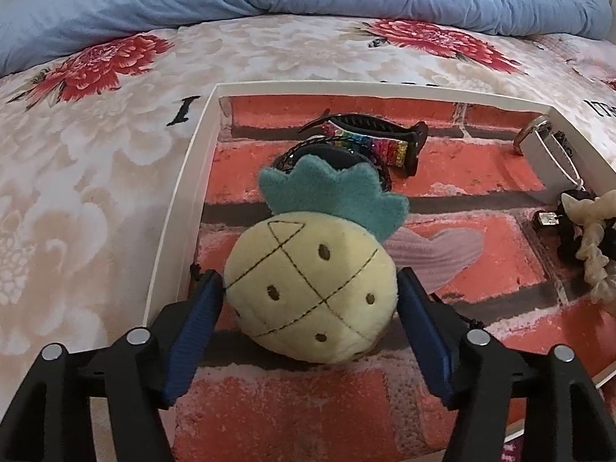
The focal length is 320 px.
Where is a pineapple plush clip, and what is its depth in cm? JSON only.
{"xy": [311, 274], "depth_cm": 9.3}
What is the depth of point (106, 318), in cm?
12.3
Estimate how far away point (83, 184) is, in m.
0.189
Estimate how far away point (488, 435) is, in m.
0.041
